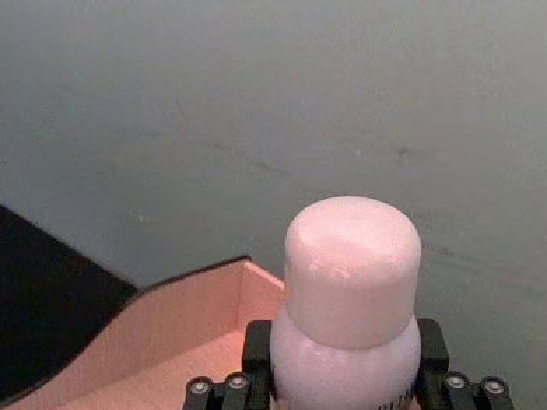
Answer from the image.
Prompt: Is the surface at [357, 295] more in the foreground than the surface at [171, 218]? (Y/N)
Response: Y

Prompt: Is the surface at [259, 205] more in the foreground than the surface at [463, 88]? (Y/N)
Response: N

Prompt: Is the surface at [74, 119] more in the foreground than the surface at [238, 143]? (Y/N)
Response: N

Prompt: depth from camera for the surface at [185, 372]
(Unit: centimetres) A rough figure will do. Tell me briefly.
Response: The surface at [185, 372] is at a depth of 35 centimetres.

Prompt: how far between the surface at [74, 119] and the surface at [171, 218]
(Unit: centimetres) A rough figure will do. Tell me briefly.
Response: The real-world distance between the surface at [74, 119] and the surface at [171, 218] is approximately 17 centimetres.

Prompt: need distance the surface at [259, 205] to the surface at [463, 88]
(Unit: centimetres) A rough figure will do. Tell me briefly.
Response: As the crow flies, the surface at [259, 205] to the surface at [463, 88] is 20 centimetres.

